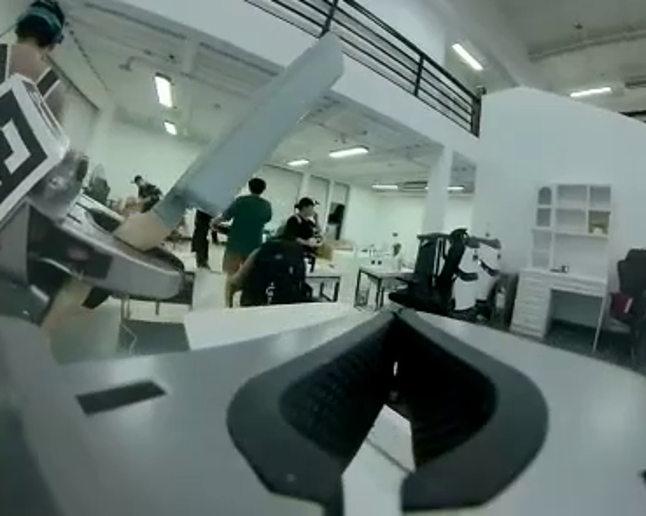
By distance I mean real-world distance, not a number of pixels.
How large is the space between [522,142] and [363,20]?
9.394ft

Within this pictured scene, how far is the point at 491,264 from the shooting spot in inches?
119.89

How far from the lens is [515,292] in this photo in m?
2.81

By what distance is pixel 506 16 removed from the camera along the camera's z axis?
10.235 feet

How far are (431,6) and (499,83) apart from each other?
345.0cm

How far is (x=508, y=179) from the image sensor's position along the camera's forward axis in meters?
2.99

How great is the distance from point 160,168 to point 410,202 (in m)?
6.48

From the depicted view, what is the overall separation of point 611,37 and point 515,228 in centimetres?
524.9

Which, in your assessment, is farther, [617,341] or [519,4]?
[519,4]

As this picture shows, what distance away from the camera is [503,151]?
3.03 metres

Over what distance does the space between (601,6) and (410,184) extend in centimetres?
597.0

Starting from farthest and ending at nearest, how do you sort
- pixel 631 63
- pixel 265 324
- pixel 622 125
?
pixel 631 63, pixel 622 125, pixel 265 324

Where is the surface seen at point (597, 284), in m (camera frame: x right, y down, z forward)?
(2.753, 0.496, 1.865)

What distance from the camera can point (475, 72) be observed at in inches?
192.02

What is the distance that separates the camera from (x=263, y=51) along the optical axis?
6.551ft

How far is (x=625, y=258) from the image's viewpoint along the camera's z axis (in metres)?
1.76

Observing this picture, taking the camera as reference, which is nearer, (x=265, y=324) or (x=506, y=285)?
(x=265, y=324)

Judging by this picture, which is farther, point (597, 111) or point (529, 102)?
point (529, 102)

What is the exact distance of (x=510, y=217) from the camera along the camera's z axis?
3003 millimetres

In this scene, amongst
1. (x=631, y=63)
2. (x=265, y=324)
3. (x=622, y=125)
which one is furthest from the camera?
(x=631, y=63)

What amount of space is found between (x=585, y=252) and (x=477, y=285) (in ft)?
4.69

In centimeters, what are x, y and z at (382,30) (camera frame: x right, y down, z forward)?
(61.4, -297.6, 259.7)

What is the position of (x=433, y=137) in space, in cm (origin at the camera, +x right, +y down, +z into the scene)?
(144.8, -160.9, 307.5)
